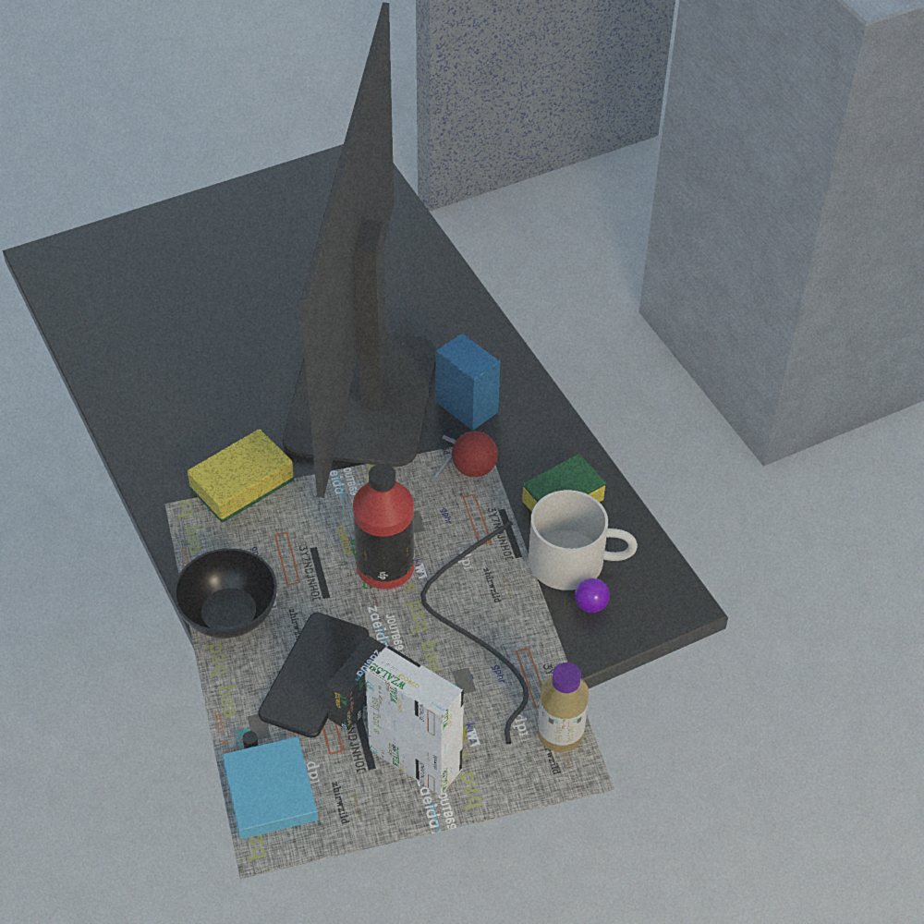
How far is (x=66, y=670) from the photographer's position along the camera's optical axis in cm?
294.9

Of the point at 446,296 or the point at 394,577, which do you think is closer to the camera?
the point at 394,577

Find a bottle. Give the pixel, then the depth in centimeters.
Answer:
[563,709], 178.1 centimeters

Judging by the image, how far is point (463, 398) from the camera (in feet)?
6.944

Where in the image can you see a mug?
(571, 540)

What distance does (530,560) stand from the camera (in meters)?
1.992

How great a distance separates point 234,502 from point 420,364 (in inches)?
12.91

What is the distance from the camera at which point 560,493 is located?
6.498 feet

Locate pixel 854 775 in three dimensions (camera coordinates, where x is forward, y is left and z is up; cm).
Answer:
(283.5, -65.6, -52.4)

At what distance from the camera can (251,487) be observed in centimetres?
203.4

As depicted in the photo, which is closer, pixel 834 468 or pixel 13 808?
pixel 13 808

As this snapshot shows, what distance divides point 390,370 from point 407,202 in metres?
0.339

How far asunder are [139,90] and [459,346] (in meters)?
2.152

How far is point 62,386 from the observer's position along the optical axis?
3.377m

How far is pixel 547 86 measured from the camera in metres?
3.616

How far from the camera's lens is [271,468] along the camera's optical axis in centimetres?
204.9

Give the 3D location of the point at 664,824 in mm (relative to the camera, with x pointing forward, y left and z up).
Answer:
(2772, -332, -593)

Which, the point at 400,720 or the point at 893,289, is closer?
the point at 400,720

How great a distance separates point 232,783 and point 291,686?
0.459 feet
